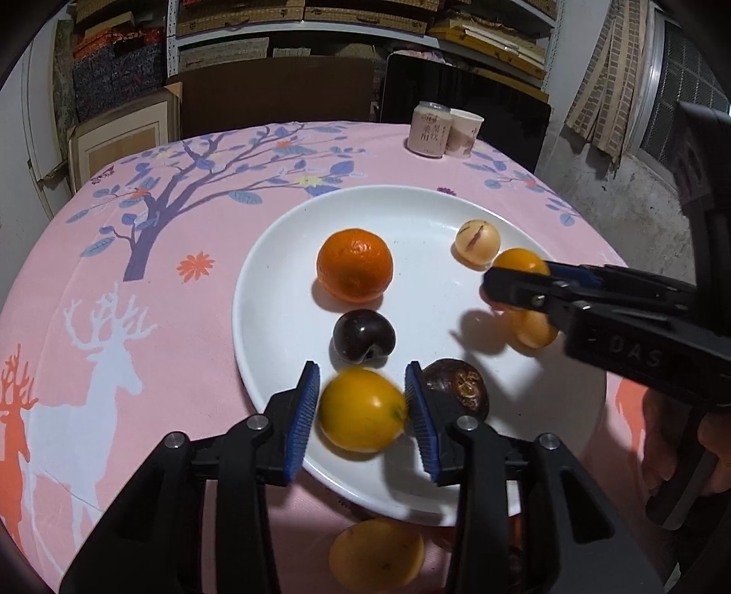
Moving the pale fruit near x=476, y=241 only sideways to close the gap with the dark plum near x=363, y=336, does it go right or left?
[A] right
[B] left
B

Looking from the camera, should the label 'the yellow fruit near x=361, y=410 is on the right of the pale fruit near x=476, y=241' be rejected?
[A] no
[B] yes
B

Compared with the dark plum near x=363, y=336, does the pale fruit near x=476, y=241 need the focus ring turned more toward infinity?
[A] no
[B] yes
B

